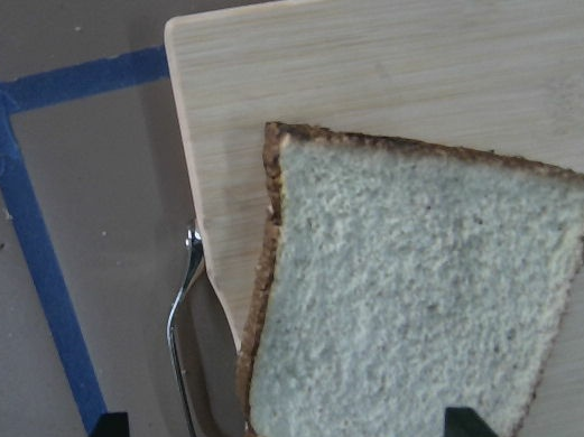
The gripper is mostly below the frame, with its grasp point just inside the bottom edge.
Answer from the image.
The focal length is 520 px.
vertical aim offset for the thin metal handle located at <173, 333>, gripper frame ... Up by 18 millimeters
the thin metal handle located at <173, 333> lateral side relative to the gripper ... Left
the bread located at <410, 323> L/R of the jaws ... Right
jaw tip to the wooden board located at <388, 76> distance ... 112 millimeters
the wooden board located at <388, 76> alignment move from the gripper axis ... Right by 33 millimeters / up by 106 millimeters
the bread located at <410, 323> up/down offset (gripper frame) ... Up by 29 millimeters
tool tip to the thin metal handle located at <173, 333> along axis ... 32 millimeters
